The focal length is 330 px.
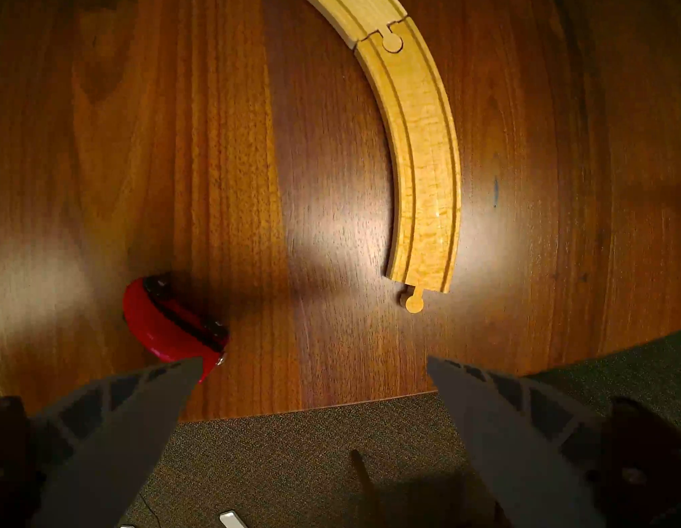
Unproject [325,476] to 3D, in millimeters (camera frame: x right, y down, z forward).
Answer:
(-48, 758, 1095)

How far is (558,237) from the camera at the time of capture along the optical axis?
227 millimetres

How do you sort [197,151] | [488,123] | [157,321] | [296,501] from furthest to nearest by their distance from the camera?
[296,501] → [488,123] → [197,151] → [157,321]

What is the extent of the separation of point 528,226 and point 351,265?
126mm

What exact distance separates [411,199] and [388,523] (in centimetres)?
143.3

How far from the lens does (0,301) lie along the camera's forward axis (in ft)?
0.588

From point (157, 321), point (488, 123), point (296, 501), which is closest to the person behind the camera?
point (157, 321)

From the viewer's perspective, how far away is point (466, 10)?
19.8 cm

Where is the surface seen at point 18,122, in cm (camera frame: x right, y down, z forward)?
(-21.1, -9.6, 16.7)

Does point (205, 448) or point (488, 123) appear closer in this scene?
point (488, 123)

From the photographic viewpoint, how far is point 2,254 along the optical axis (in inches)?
6.92

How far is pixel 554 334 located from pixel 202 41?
0.314m

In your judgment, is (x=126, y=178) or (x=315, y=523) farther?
(x=315, y=523)

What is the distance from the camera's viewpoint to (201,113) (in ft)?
0.608

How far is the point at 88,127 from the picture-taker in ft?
0.577

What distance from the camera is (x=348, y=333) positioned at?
216 mm

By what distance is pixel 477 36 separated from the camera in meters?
0.201

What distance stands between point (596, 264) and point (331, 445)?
3.533 feet

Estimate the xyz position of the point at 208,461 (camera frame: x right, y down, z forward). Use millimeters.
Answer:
(-454, 689, 1031)

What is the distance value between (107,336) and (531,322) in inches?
11.66

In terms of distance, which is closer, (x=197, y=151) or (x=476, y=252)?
(x=197, y=151)

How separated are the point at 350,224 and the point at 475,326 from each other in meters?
0.113

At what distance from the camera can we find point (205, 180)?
19.1 centimetres
